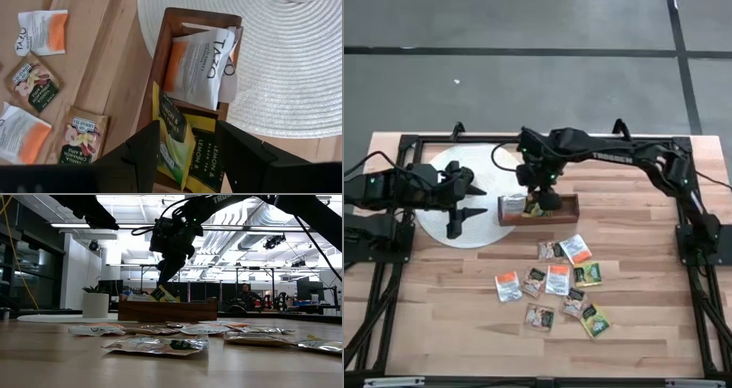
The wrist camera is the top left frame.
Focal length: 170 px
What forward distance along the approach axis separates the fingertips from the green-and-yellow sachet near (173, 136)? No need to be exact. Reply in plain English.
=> The along-axis distance from the fingertips to the green-and-yellow sachet near (173, 136) works out to 1 in.
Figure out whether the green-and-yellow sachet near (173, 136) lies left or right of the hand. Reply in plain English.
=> To bring the tool in line with the green-and-yellow sachet near (173, 136), nudge it left.
